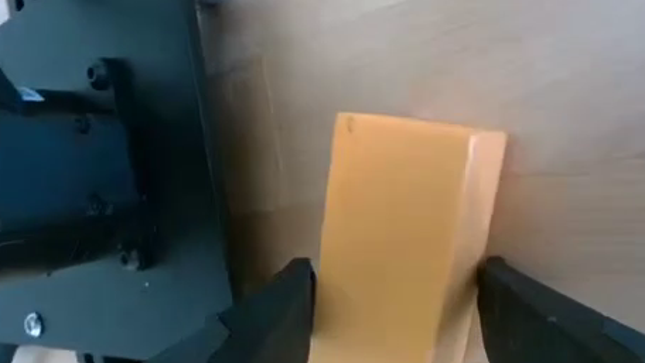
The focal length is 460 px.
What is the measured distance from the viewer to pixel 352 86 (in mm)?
139

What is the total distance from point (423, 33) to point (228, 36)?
7.6 cm

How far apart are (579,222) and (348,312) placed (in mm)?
59

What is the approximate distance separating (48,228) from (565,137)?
124mm

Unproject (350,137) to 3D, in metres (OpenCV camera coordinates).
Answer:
(0.006, -0.010, 0.103)

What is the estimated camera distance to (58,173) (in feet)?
0.37

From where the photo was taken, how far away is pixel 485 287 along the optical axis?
8.6cm

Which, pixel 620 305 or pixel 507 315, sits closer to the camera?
pixel 507 315

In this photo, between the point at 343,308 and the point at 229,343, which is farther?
the point at 343,308

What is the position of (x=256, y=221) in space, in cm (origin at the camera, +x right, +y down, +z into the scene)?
(-2.4, 1.5, 16.9)

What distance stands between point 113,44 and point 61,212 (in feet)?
0.17

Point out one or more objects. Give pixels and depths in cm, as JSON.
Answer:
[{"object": "orange block", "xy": [405, 269], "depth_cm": 9.8}]

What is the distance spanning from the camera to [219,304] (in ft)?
0.41

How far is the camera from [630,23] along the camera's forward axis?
0.10 metres

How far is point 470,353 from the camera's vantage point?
122 millimetres

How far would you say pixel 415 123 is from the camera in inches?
3.79

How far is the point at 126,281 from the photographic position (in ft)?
0.47

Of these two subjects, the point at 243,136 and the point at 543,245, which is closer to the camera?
the point at 543,245
